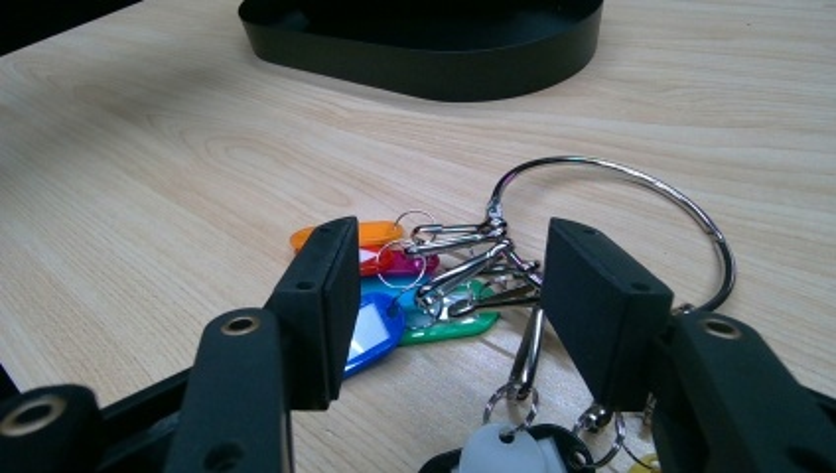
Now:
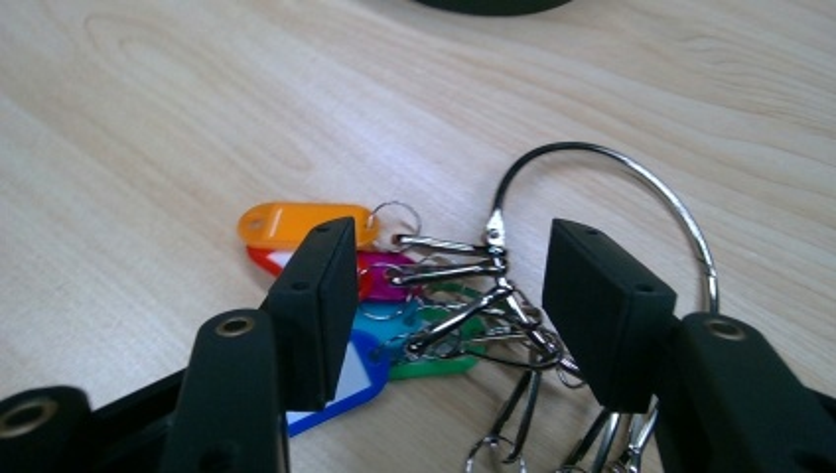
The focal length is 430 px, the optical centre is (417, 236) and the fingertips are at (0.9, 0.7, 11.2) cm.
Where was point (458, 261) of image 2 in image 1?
[464, 236]
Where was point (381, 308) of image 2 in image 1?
[398, 279]
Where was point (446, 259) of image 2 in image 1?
[454, 237]
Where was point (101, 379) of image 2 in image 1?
[169, 356]
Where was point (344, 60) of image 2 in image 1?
[380, 138]
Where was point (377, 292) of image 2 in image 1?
[395, 267]
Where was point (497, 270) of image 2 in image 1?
[498, 234]
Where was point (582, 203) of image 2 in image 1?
[582, 203]
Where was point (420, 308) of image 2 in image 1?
[433, 275]
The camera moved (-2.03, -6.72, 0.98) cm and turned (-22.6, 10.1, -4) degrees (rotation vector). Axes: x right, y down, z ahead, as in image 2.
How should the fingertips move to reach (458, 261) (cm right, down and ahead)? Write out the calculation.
Same point in image 1: (464, 236)
Lens distortion: small
Corrected for the turn = (464, 236) rotated by (22.6, -10.1, 4) degrees = (394, 58)
Parallax in y = 58 - 261 = -203 px
Pixels from centre = 58 - 236 = -178 px
Depth = (focal length * move down - pixels from centre * move ahead) / parallax = (430 * (-6.72) - (-178) * 0.98) / (-203) = (-2889.6 - (-174.44)) / (-203) = -2715.16 / (-203) = 13.4 cm
Right of the camera = (x - centre x) * depth / focal length = (458 - 417) * 13.4 / 430 = 1.3 cm
Down from the camera = (y - centre y) * depth / focal length = (261 - 236) * 13.4 / 430 = 0.8 cm
From the fingertips = (right, down, depth) - fingertips = (1.3, 0.8, 13.4) - (0.9, 0.7, 11.2) = (0.4, 0.1, 2.2) cm
Would the fingertips close on that exact spot? no
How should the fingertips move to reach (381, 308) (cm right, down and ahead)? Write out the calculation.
Same point in image 1: (398, 279)
Lens distortion: small
Corrected for the turn = (398, 279) rotated by (22.6, -10.1, 4) degrees = (320, 100)
Parallax in y = 100 - 308 = -208 px
Pixels from centre = 100 - 236 = -136 px
Depth = (focal length * move down - pixels from centre * move ahead) / parallax = (430 * (-6.72) - (-136) * 0.98) / (-208) = (-2889.6 - (-133.28)) / (-208) = -2756.32 / (-208) = 13.3 cm
Right of the camera = (x - centre x) * depth / focal length = (381 - 417) * 13.3 / 430 = -1.1 cm
Down from the camera = (y - centre y) * depth / focal length = (308 - 236) * 13.3 / 430 = 2.2 cm
From the fingertips = (right, down, depth) - fingertips = (-1.1, 2.2, 13.3) - (0.9, 0.7, 11.2) = (-2.0, 1.5, 2.1) cm
Would the fingertips close on that exact spot? no
